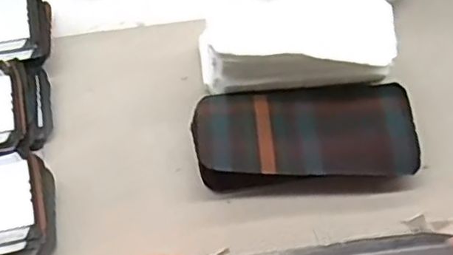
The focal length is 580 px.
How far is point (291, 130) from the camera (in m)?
0.45
